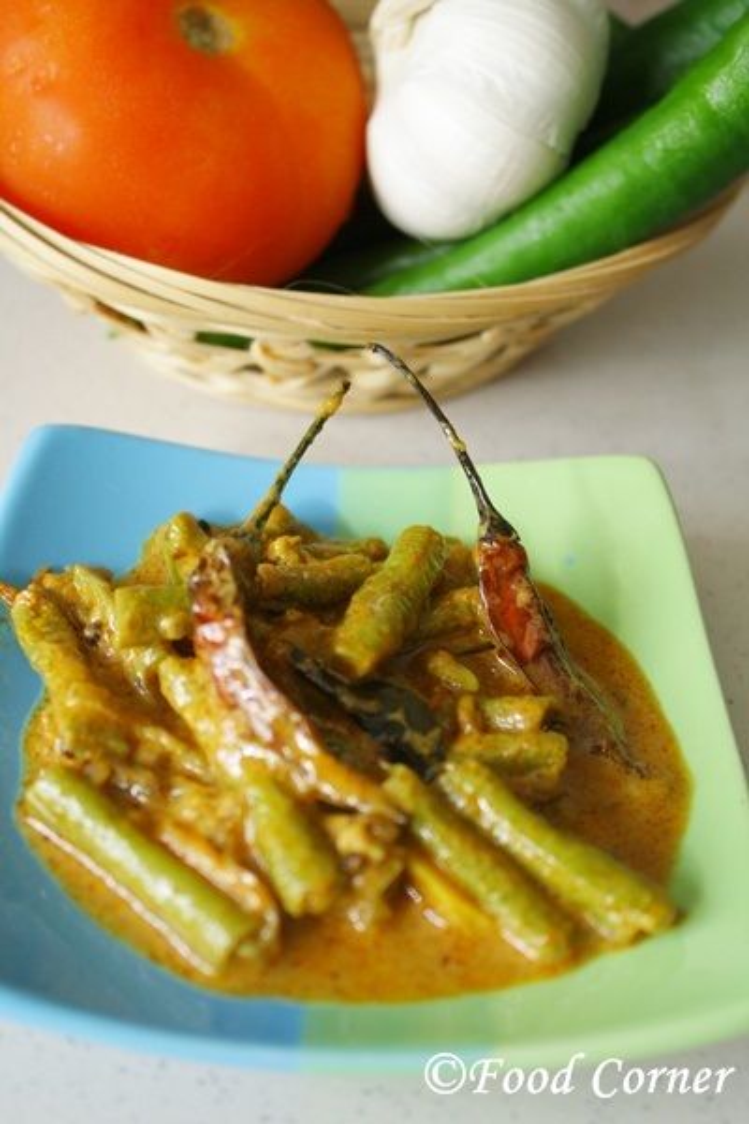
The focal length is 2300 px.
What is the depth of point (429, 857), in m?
0.386
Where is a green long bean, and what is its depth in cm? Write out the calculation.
Position in the image: (141, 870)
Edge pixels: (32, 782), (246, 954)
Size in the image = sqrt((246 - 32)^2 + (954 - 782)^2) = 275 px
True size ≈ 4.6 cm
Depth = focal length * true size / size in the image = 2300 * 4.6 / 275 = 38.5 cm
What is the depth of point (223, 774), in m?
0.396
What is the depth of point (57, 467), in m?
0.483
